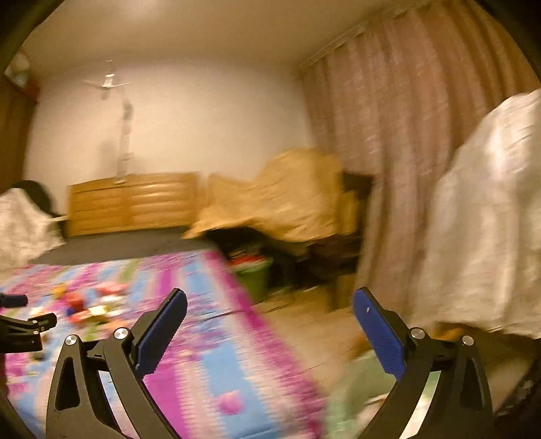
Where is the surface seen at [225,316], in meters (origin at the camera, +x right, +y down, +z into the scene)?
(-0.107, 0.206, 0.463)

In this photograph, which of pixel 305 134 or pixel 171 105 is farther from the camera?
pixel 305 134

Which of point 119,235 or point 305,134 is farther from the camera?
point 305,134

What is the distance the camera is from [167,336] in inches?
3.22

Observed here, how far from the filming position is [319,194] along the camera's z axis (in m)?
1.57

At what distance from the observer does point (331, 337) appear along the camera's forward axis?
1078mm

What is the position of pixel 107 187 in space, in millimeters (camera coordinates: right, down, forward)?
(-1592, -419, 1554)

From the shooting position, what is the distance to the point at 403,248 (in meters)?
1.00

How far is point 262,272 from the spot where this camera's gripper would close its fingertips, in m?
1.36

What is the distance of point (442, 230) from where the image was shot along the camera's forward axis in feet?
2.07

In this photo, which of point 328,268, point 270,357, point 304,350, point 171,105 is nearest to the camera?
point 270,357

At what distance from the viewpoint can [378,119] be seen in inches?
43.52

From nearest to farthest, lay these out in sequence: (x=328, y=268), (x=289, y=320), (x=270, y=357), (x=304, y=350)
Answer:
(x=270, y=357) → (x=304, y=350) → (x=289, y=320) → (x=328, y=268)

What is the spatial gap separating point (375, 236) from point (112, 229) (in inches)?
87.52

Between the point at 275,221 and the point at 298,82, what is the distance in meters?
2.00

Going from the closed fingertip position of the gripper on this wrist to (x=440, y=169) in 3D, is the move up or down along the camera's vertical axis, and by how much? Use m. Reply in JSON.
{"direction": "up", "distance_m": 0.375}

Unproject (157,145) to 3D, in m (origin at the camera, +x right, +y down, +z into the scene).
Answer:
(-1.132, -0.859, 1.741)

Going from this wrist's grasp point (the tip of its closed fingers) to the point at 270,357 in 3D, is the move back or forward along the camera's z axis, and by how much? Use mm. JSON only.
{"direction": "forward", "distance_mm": 196}

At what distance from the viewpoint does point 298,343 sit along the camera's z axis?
3.437 ft

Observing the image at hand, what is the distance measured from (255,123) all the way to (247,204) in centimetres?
106.5

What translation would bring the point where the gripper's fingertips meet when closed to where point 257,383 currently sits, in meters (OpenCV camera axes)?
(-0.020, 0.200, 0.130)

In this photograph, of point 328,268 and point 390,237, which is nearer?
point 390,237

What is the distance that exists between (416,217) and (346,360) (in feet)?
2.83

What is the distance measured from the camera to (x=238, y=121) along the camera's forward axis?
2028 millimetres

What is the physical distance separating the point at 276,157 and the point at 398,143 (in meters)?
1.33

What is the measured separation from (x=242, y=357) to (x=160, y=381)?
0.507 feet

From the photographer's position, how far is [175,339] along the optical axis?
14.21 inches
